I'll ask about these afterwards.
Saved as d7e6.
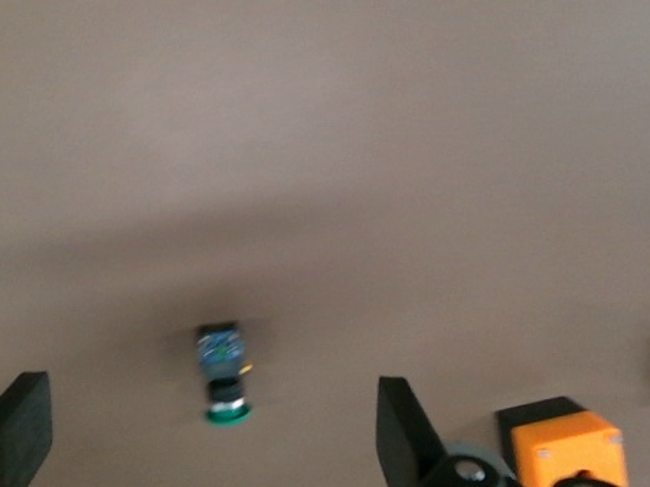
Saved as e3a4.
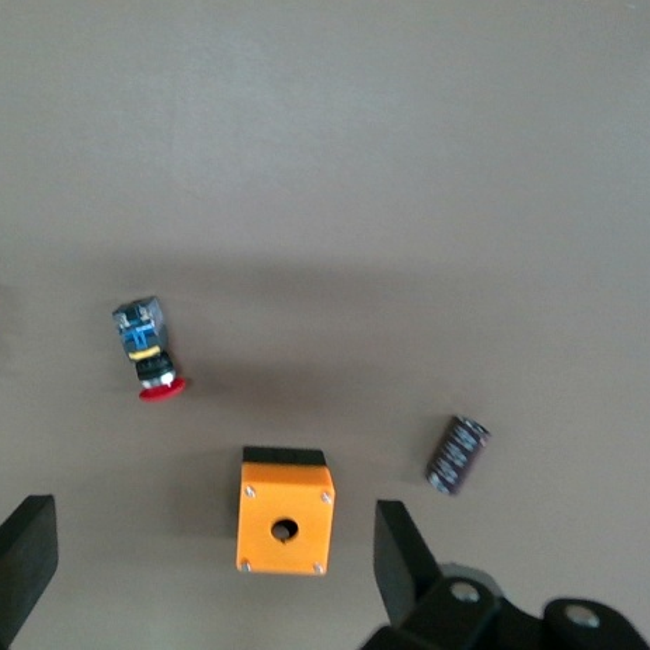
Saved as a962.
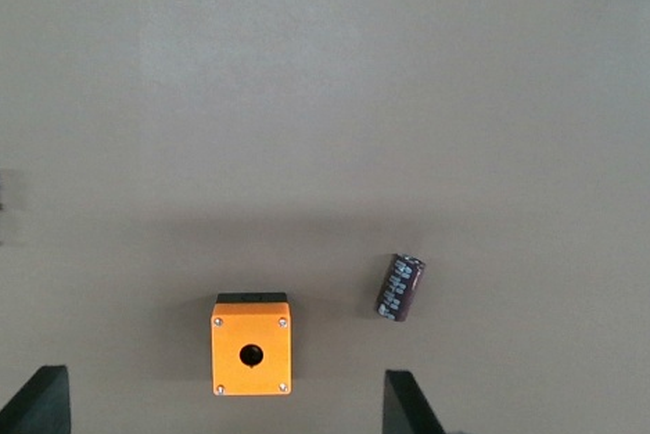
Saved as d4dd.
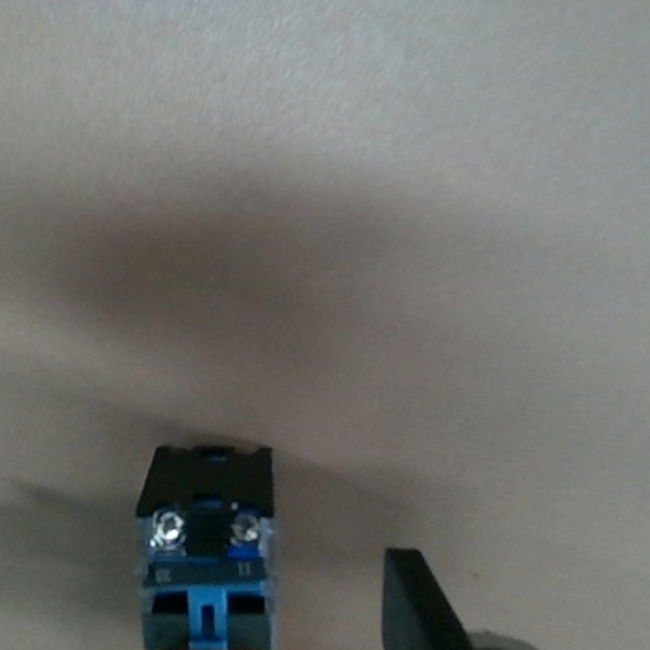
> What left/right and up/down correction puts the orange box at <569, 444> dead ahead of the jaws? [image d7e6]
0.267 metres to the right / 0.179 metres down
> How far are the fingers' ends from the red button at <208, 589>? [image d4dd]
~0.015 metres
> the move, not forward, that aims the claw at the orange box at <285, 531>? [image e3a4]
0.037 metres to the right / 0.143 metres down
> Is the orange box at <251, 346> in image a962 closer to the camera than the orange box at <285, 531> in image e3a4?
Nope
